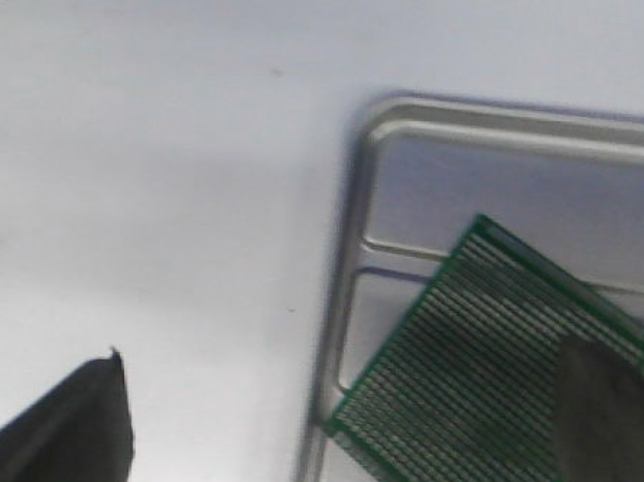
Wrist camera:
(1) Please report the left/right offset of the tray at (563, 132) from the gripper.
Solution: right by 7 cm
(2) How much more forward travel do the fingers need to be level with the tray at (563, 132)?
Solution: approx. 11 cm
